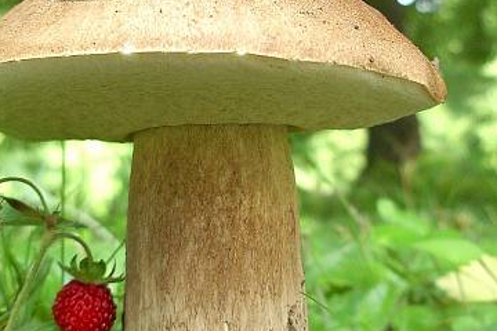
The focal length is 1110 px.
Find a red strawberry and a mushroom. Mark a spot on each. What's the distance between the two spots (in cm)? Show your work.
Red strawberry: at (84, 311), depth: about 23.3 cm
Mushroom: at (200, 168), depth: about 24.1 cm
Gap across the image: about 3.9 cm
Depth gap = 24.1 - 23.3 = 0.8 cm
Total distance = sqrt(gap across the image^2 + depth gap^2) = sqrt(3.9^2 + 0.8^2) = 4.0 cm
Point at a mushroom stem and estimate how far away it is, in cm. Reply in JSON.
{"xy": [213, 305], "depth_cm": 23.4}
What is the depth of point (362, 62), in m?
0.204
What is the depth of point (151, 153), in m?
0.248
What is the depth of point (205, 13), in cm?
20.1
